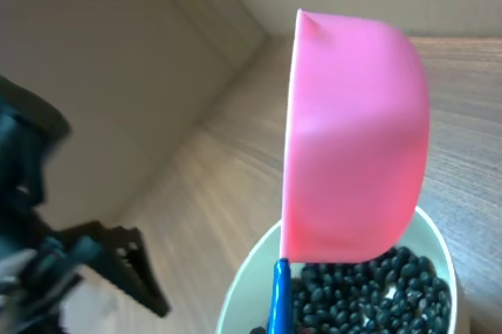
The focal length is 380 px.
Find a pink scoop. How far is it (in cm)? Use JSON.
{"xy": [358, 110], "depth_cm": 9.1}
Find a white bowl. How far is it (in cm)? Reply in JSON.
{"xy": [243, 314], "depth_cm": 29.4}
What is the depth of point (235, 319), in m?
0.291
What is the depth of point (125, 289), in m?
0.282
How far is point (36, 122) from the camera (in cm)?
27.2
